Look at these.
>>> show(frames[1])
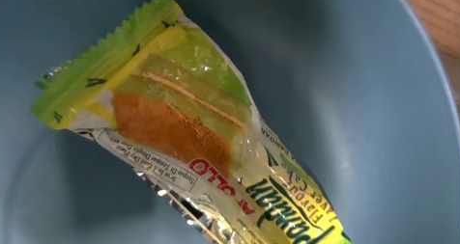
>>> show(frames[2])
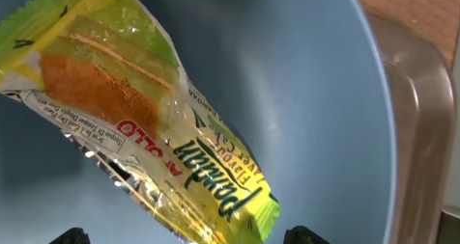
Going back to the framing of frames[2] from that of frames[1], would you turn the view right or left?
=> right
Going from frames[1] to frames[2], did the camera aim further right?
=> yes
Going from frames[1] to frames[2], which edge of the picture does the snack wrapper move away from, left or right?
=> right
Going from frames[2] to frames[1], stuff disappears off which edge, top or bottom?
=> bottom
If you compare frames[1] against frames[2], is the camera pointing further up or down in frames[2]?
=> down
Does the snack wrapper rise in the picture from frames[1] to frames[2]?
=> yes
